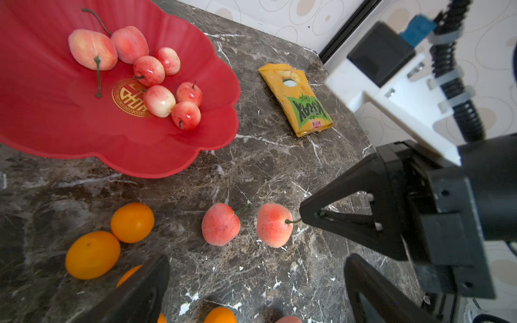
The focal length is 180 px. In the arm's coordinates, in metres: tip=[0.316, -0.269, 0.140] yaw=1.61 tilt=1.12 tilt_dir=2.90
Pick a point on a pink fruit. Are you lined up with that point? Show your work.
Pink fruit: at (221, 223)
Going straight down, the gripper lands at: (193, 274)
Error right in the image ≈ 0.012 m
Error up in the image ≈ 0.043 m
Image right, in the arm's axes = (cos(yaw), sin(yaw)) = (cos(1.61), sin(1.61)) = (-0.039, 0.999)
Image up, in the arm's axes = (-sin(yaw), cos(yaw)) = (-0.999, -0.039)
Move = error right × image right + error up × image up = 0.012 × (-0.039, 0.999) + 0.043 × (-0.999, -0.039) = (-0.043, 0.010) m
Goal = tip + move = (0.316, -0.269) + (-0.043, 0.010) = (0.273, -0.259) m
Distance to move = √((-0.043)² + 0.010²) = 0.044 m
Lined up (within 0.02 m)? 0.044 ≥ 0.02, so no
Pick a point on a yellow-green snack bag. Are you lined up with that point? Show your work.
Yellow-green snack bag: at (309, 119)
Going straight down, the gripper lands at: (193, 274)
Error right in the image ≈ 0.201 m
Error up in the image ≈ 0.289 m
Image right, in the arm's axes = (cos(yaw), sin(yaw)) = (cos(1.61), sin(1.61)) = (-0.039, 0.999)
Image up, in the arm's axes = (-sin(yaw), cos(yaw)) = (-0.999, -0.039)
Move = error right × image right + error up × image up = 0.201 × (-0.039, 0.999) + 0.289 × (-0.999, -0.039) = (-0.297, 0.190) m
Goal = tip + move = (0.316, -0.269) + (-0.297, 0.190) = (0.019, -0.079) m
Distance to move = √((-0.297)² + 0.190²) = 0.353 m
Lined up (within 0.02 m)? 0.353 ≥ 0.02, so no
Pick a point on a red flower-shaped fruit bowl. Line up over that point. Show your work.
Red flower-shaped fruit bowl: at (56, 122)
Going straight down, the gripper lands at: (193, 274)
Error right in the image ≈ -0.153 m
Error up in the image ≈ 0.110 m
Image right, in the arm's axes = (cos(yaw), sin(yaw)) = (cos(1.61), sin(1.61)) = (-0.039, 0.999)
Image up, in the arm's axes = (-sin(yaw), cos(yaw)) = (-0.999, -0.039)
Move = error right × image right + error up × image up = -0.153 × (-0.039, 0.999) + 0.110 × (-0.999, -0.039) = (-0.104, -0.157) m
Goal = tip + move = (0.316, -0.269) + (-0.104, -0.157) = (0.212, -0.426) m
Distance to move = √((-0.104)² + (-0.157)²) = 0.188 m
Lined up already (within 0.02 m)? 0.188 ≥ 0.02, so no
